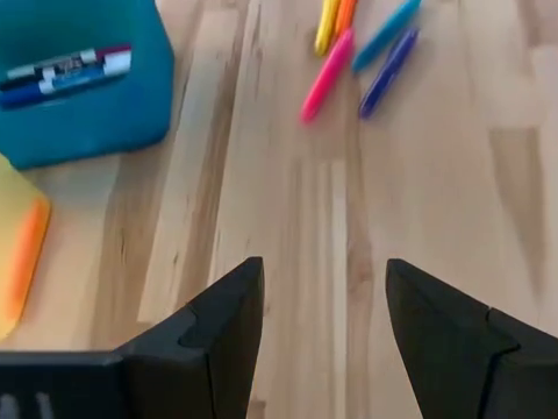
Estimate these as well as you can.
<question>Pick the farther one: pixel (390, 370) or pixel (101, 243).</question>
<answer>pixel (101, 243)</answer>
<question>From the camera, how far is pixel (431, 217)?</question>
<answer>231 mm</answer>
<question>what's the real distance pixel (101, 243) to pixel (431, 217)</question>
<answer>227 mm</answer>
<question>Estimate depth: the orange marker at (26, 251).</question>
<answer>268 mm</answer>
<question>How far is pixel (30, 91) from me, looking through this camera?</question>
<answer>343 mm</answer>
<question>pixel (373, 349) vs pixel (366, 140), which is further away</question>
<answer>pixel (366, 140)</answer>
